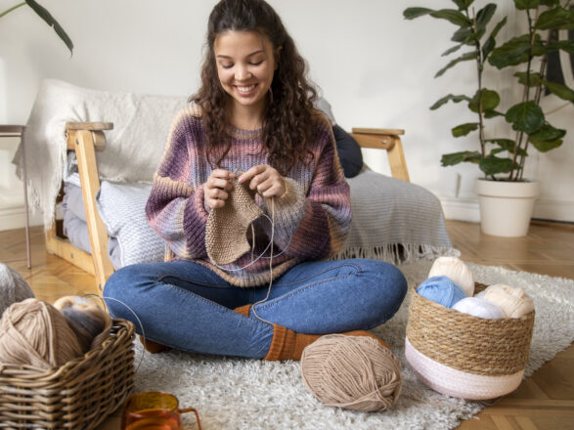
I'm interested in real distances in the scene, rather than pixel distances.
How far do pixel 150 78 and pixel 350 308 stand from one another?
1.90 m

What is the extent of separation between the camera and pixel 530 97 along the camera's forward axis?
2.75 m

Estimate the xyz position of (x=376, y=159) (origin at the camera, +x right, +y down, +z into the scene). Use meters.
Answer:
(0.51, -0.31, 2.98)

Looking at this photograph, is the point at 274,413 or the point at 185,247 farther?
the point at 185,247

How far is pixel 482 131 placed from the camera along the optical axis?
263 cm

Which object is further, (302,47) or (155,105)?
(302,47)

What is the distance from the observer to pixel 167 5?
2521 millimetres

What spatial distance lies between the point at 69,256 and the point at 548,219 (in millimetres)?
2365

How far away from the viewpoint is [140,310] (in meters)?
0.99

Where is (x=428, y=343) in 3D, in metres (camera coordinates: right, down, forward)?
(0.25, 0.22, 0.92)

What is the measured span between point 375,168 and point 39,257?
1.83 metres

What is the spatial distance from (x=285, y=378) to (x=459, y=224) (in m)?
2.06

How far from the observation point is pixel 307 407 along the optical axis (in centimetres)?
88

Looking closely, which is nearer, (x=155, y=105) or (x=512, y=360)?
(x=512, y=360)

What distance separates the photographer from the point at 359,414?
2.84 ft

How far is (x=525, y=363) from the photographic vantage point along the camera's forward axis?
92cm

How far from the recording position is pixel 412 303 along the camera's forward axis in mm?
963

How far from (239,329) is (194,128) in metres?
0.45

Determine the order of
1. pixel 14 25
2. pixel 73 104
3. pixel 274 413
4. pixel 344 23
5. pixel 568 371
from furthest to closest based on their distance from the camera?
pixel 344 23 > pixel 14 25 > pixel 73 104 > pixel 568 371 > pixel 274 413

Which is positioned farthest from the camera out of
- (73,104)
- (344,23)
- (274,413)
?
(344,23)

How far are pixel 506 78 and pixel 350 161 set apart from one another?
127cm

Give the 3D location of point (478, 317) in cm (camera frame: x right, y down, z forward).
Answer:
(31, 17, 86)

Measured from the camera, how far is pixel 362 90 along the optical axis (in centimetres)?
286
